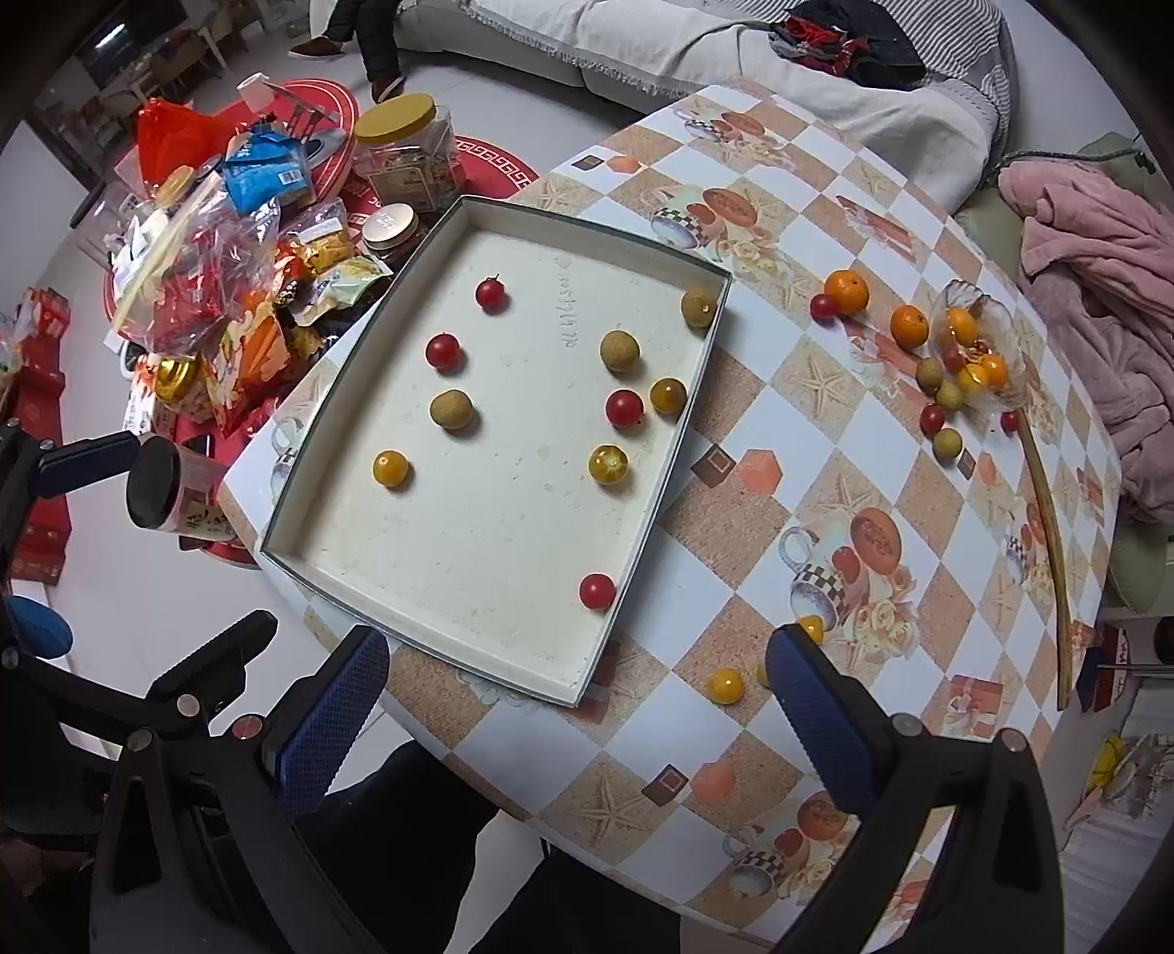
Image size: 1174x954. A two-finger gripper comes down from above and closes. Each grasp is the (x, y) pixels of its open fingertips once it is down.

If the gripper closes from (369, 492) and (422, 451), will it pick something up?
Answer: Yes

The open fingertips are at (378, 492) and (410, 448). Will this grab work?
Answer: Yes

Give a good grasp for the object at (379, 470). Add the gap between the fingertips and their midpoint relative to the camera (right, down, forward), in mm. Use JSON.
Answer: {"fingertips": [[377, 501], [415, 443]], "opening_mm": 43, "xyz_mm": [-111, -18, 264]}

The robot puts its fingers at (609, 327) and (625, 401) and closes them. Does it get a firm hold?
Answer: No

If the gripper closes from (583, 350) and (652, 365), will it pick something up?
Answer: Yes

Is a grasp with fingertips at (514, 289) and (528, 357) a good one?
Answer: No

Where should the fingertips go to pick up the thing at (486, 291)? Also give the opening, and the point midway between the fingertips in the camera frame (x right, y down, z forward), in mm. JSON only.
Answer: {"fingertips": [[462, 307], [519, 292]], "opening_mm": 41, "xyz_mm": [-59, -140, 287]}

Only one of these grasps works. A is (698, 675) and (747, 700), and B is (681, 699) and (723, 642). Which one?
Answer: A

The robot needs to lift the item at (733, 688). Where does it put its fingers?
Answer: [[702, 713], [742, 655]]

